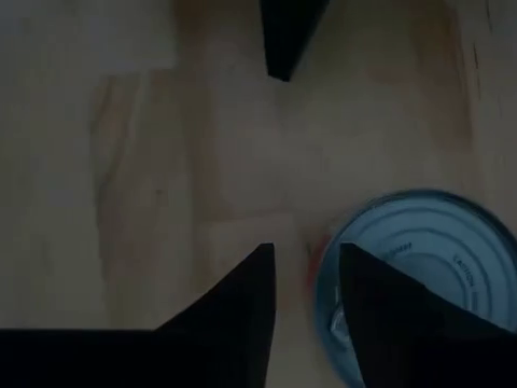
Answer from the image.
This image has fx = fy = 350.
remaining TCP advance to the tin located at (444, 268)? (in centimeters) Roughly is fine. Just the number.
2
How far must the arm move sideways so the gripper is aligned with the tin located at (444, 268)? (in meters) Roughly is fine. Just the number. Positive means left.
-0.06
